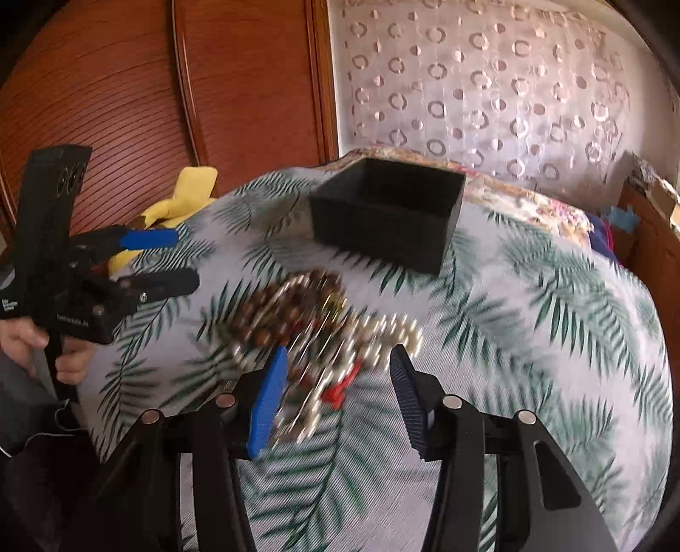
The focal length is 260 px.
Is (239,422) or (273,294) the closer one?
(239,422)

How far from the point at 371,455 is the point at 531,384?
0.385 feet

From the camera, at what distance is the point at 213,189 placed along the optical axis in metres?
0.859

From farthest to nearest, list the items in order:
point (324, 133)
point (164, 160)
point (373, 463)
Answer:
point (324, 133) → point (164, 160) → point (373, 463)

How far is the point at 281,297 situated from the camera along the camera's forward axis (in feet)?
0.655

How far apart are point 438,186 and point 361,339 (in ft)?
0.673

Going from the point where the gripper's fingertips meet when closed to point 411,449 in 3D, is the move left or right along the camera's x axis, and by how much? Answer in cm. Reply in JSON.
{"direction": "right", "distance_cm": 3.9}

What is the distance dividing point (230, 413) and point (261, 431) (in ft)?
0.034

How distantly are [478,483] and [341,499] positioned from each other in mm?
94

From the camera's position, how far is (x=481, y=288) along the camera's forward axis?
7.99 inches

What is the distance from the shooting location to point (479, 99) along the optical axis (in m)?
1.307

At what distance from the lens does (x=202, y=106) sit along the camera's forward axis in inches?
25.90

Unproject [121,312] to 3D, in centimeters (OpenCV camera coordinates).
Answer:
(-11.2, 1.3, 10.0)

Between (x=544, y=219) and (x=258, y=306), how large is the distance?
1159mm

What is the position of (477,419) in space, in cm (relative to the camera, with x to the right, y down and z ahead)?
(4.3, 4.1, 6.6)

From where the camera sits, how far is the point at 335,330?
0.177 m

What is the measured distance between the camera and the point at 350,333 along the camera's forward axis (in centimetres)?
16.6

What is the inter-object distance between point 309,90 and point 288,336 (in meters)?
1.325

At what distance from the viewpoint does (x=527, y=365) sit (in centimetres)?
14.4

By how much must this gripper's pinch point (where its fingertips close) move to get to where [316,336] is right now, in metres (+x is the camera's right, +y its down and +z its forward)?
(-0.017, -0.002, 0.048)

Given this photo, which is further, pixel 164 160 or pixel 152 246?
pixel 164 160

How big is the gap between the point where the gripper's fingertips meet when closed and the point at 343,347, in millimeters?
34

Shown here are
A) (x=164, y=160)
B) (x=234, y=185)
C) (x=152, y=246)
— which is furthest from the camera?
(x=234, y=185)

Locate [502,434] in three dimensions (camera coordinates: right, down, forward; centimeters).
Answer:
(5.2, 4.7, 6.2)

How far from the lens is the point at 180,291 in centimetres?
14.1

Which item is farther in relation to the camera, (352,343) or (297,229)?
(297,229)

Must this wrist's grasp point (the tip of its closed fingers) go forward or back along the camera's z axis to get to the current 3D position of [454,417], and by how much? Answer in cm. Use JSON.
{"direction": "back", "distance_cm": 6.0}
